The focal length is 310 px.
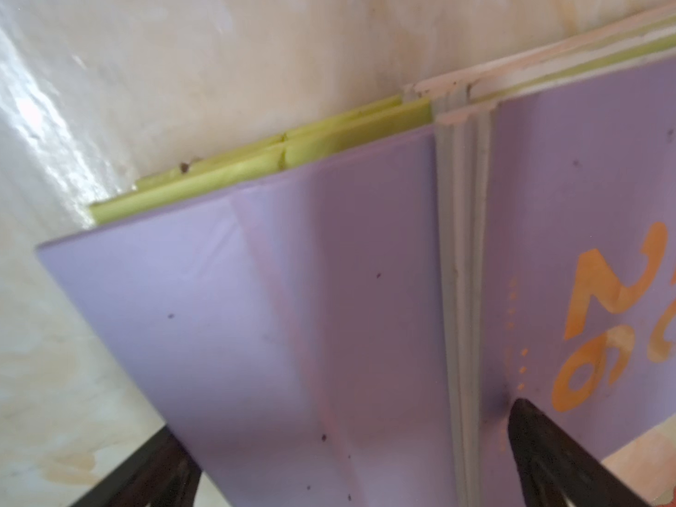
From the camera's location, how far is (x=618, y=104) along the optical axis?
6.7 cm

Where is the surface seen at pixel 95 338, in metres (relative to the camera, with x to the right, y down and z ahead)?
(-0.072, 0.023, 0.097)

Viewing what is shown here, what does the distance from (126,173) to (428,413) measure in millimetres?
106

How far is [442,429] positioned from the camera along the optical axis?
100mm

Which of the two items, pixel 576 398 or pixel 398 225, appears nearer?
pixel 398 225

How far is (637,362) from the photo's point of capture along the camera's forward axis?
11.5cm

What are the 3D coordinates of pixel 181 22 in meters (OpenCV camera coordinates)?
(-0.038, -0.052, 0.076)

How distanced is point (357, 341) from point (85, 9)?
0.093m

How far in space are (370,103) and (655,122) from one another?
2.93 inches

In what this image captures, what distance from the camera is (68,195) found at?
0.267 feet

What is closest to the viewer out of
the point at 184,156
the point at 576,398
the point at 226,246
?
the point at 226,246

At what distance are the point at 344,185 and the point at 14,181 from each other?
3.10 inches

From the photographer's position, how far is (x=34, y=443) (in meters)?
0.102

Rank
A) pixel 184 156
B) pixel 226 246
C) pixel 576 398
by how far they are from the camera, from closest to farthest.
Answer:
pixel 226 246, pixel 184 156, pixel 576 398

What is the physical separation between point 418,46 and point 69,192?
10.5cm

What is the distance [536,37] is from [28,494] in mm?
226

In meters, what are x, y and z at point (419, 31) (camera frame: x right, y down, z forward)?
(0.026, -0.065, 0.094)

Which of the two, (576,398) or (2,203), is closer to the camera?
(2,203)

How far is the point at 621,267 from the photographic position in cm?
9.0

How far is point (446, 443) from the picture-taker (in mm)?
103

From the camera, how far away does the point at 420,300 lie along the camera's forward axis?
7.8 cm

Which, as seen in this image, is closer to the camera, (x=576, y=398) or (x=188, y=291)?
(x=188, y=291)

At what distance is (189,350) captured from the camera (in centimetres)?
7.2
